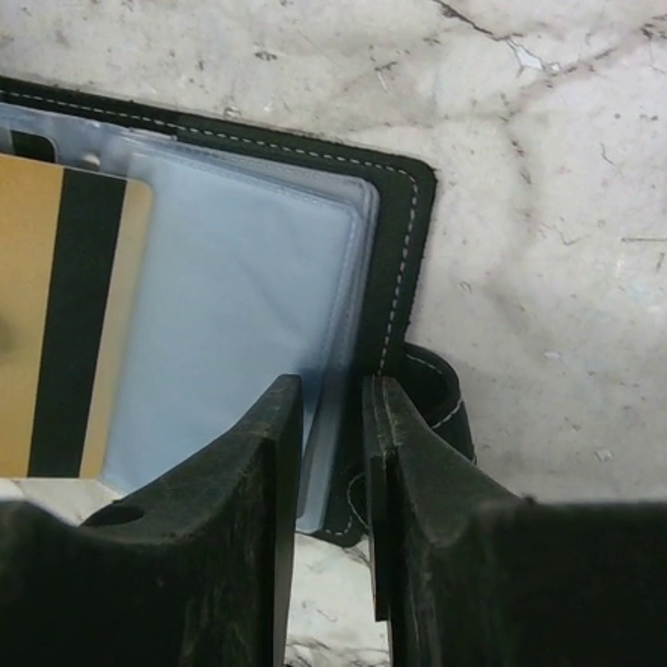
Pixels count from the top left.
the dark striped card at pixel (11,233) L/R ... Left
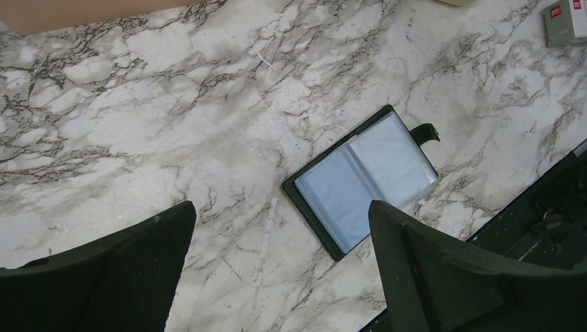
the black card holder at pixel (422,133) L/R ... Right
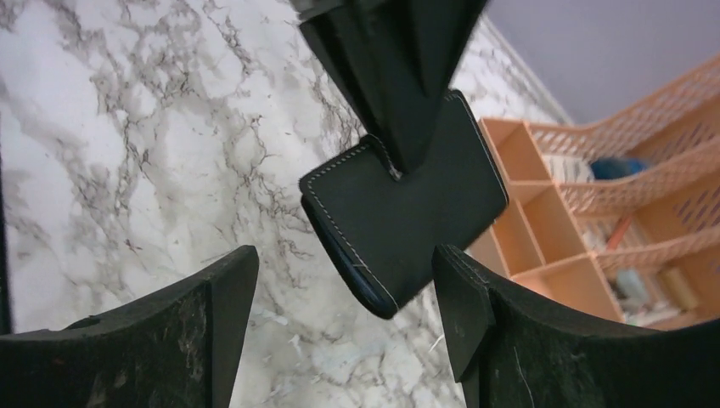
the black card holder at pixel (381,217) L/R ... Right
